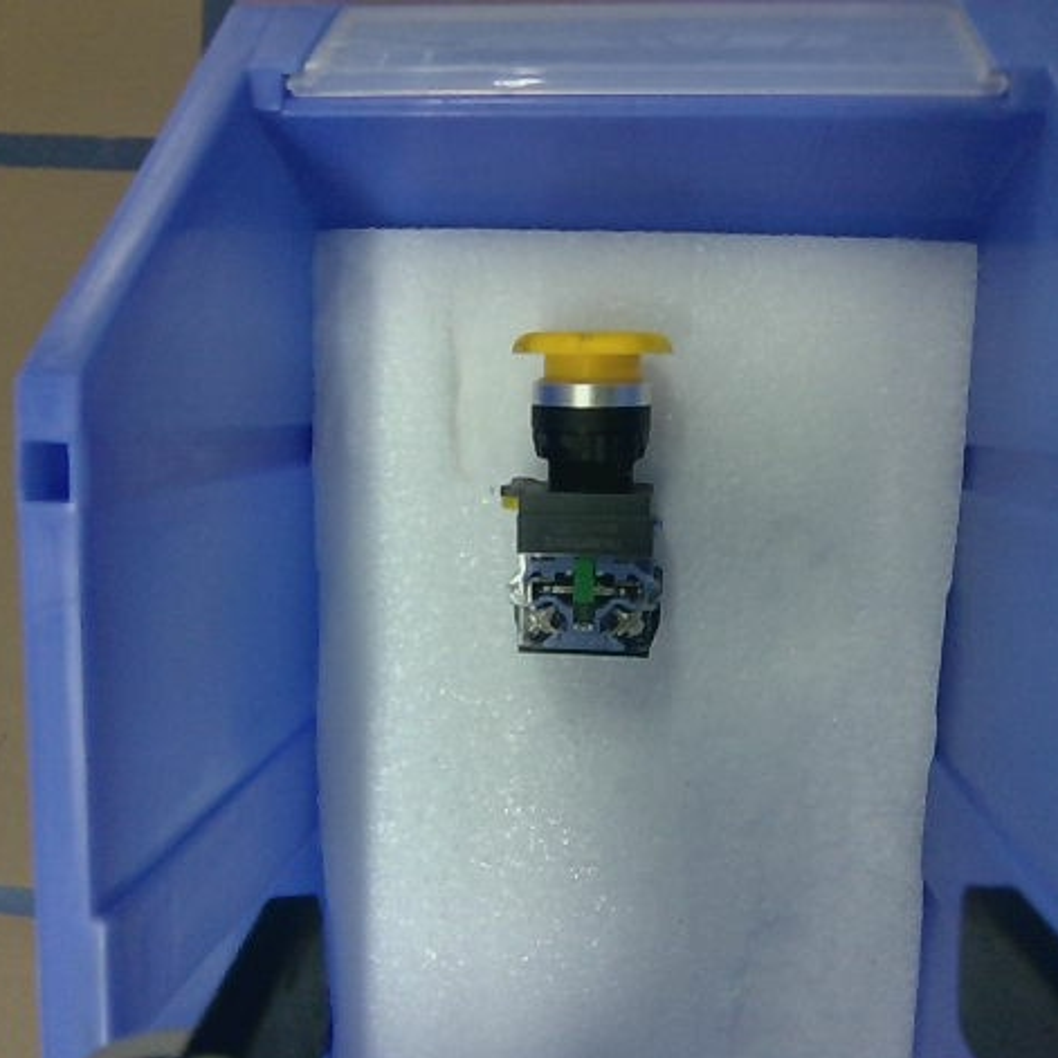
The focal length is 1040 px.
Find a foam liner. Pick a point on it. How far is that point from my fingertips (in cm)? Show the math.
Where the fingertips would meet: pixel (633, 916), depth ≈ 16.0 cm
Foam liner: pixel (607, 865), depth ≈ 28.8 cm
Ahead = object depth - fingertip depth = 28.8 - 16.0 = 12.8 cm
Right of the fingertips ≈ 0.3 cm
Down from the fingertips ≈ 3.2 cm
Total distance = √(ahead² + right² + down²) = √(12.8² + 0.3² + 3.2²) = 13.2 cm
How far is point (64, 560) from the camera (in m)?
0.18
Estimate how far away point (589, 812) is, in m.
0.29
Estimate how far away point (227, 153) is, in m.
0.23
